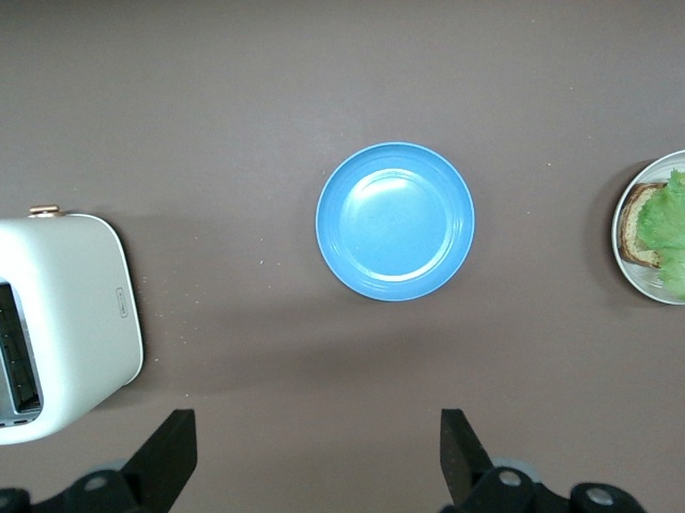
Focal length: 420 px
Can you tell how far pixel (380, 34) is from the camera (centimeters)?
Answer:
51.2
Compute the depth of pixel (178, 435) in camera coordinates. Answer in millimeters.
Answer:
135
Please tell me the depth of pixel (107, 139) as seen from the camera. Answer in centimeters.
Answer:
52.6
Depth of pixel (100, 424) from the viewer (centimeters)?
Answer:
57.4
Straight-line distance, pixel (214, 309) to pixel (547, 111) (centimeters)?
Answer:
50.3
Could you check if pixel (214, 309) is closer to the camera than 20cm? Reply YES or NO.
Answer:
NO
